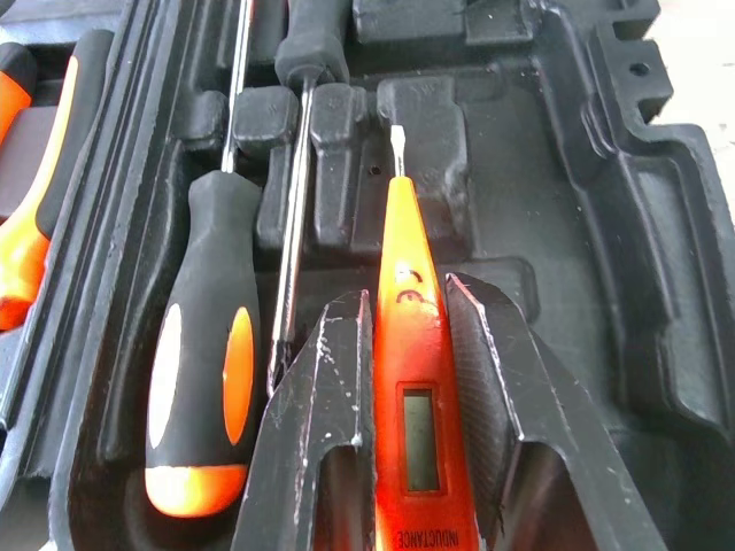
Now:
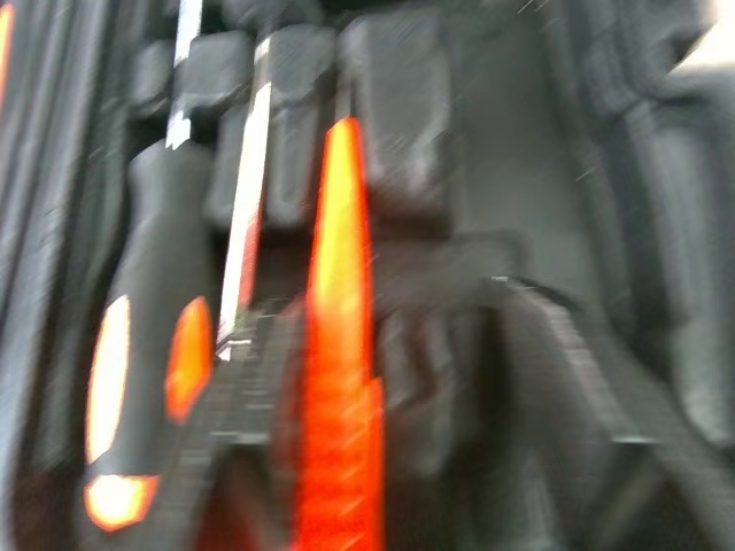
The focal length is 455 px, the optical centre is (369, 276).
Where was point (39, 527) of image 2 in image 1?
[95, 516]
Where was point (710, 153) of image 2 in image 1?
[677, 190]
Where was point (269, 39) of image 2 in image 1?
[310, 93]
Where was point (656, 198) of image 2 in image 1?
[638, 226]
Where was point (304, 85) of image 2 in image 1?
[341, 131]
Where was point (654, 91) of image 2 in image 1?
[632, 141]
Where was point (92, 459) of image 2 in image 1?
[149, 453]
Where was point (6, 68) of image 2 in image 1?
[73, 108]
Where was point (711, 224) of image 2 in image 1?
[683, 246]
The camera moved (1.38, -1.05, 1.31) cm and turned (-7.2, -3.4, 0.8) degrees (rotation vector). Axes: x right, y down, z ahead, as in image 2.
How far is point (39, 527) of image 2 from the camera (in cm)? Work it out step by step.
In image 1: (95, 516)
Lens distortion: too large to triangulate
Depth by eye: about 8.4 cm
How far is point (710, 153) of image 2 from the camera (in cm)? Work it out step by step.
In image 1: (677, 190)
Lens distortion: small
Corrected for the turn = (677, 190) rotated by (7.2, 3.4, -0.8) degrees = (728, 119)
Shift in y = 119 - 153 = -34 px
Pixels from centre = 119 - 276 = -157 px
Depth = (focal length * move down - pixels from centre * move ahead) / shift = (455 * (-1.05) - (-157) * 1.31) / (-34) = (-477.75 - (-205.67)) / (-34) = -272.08 / (-34) = 8.0 cm
